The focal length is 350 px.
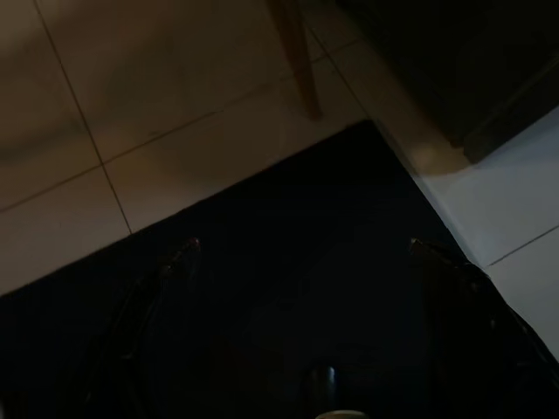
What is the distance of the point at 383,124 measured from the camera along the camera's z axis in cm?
69.2

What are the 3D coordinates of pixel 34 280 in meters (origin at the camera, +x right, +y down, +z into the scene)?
(-0.443, 0.127, 0.628)

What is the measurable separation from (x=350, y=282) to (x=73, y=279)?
49.3cm

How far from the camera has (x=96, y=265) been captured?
2.080 ft

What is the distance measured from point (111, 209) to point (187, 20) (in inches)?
18.26

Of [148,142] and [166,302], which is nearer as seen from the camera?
[166,302]

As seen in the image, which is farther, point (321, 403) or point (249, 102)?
point (249, 102)

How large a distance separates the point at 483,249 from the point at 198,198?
520 millimetres

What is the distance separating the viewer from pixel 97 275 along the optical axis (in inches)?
24.77

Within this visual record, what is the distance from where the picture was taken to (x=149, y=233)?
2.123 feet

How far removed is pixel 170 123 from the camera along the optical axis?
71.9 centimetres

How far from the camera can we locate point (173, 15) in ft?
2.620

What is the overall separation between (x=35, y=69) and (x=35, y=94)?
0.062 meters

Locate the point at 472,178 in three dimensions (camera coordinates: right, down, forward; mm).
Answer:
(356, -59, 646)

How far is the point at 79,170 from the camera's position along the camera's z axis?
0.697 m

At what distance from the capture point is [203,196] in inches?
26.04

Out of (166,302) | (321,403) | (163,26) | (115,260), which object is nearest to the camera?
(166,302)
